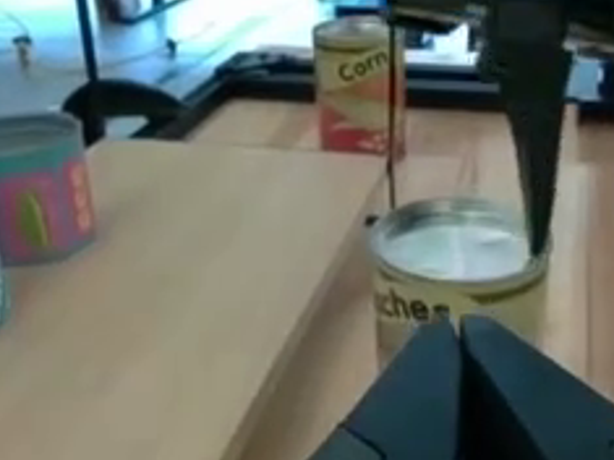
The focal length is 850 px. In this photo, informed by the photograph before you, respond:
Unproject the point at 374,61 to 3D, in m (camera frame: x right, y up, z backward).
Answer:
(0.048, 0.118, -0.586)

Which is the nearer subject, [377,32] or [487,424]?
[487,424]

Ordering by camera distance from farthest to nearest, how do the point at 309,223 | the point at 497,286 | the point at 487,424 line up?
the point at 309,223, the point at 497,286, the point at 487,424

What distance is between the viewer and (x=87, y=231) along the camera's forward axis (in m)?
0.437

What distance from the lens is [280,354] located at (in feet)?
1.140

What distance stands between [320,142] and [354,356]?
261 millimetres

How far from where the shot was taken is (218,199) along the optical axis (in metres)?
0.481

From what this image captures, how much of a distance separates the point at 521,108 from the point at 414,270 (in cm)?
7.1

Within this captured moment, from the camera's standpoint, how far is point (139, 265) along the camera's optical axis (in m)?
0.415

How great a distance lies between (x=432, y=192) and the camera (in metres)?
0.586

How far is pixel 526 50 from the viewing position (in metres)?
0.295

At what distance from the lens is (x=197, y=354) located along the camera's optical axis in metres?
0.348

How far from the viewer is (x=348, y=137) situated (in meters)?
0.612

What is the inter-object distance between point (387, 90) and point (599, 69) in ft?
0.780

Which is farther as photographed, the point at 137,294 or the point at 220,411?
the point at 137,294

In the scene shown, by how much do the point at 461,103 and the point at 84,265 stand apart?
416mm

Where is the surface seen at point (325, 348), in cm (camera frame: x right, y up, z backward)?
(1.0, -5.9, -42.5)
